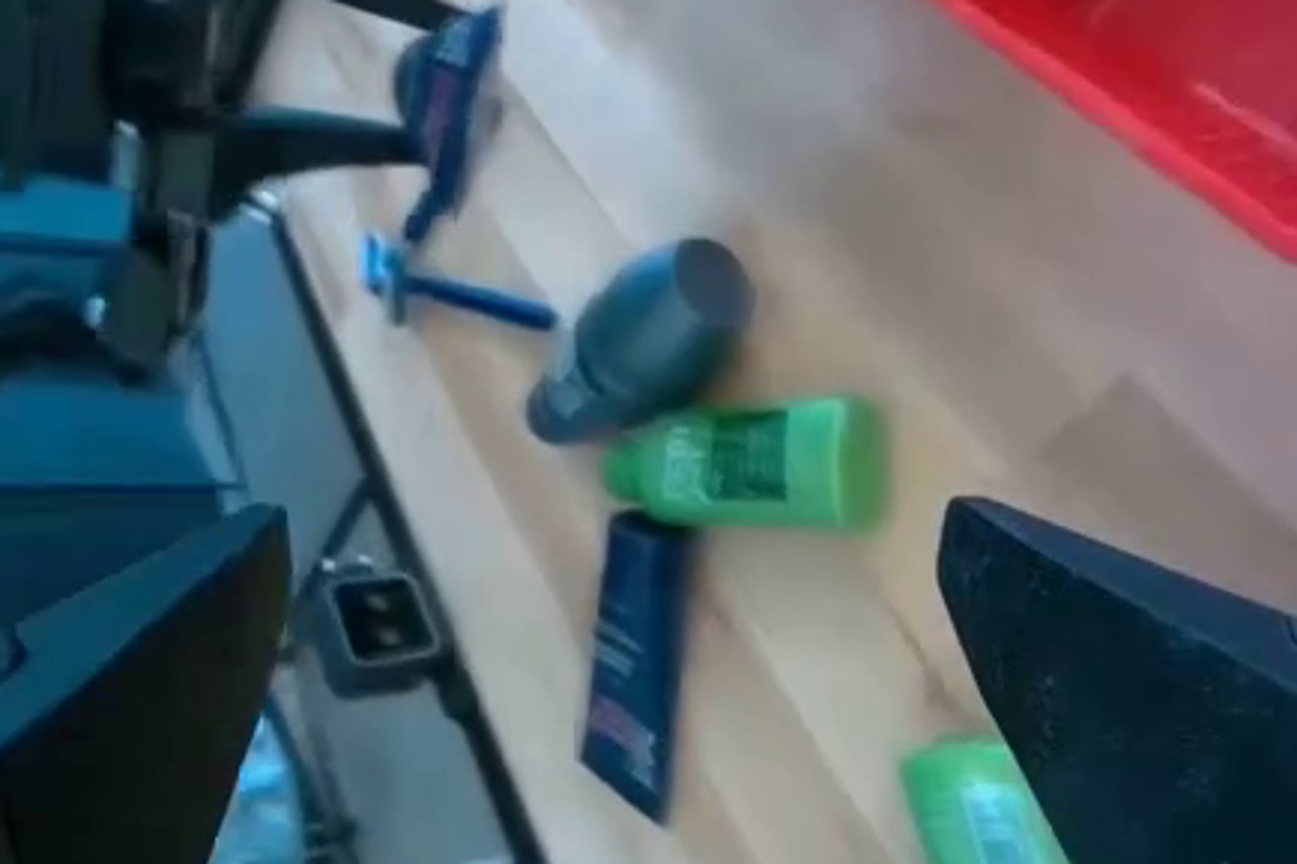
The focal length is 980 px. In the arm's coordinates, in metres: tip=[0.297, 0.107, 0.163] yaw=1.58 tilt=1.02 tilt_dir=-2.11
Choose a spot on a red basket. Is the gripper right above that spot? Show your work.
Red basket: pixel (1250, 1)
Spot straight below the gripper: (1239, 525)
Offset right in the image ≈ 0.009 m
Offset up in the image ≈ 0.115 m
Image right, in the arm's axes = (cos(yaw), sin(yaw)) = (cos(1.58), sin(1.58)) = (-0.009, 1.000)
Image up, in the arm's axes = (-sin(yaw), cos(yaw)) = (-1.000, -0.009)
Move = offset right · image right + offset up · image up = 0.009 · (-0.009, 1.000) + 0.115 · (-1.000, -0.009) = (-0.115, 0.008) m
Goal = tip + move = (0.297, 0.107) + (-0.115, 0.008) = (0.182, 0.115) m
Length of the move = √((-0.115)² + 0.008²) = 0.115 m
Lined up (within 0.02 m)? 0.115 ≥ 0.02, so no
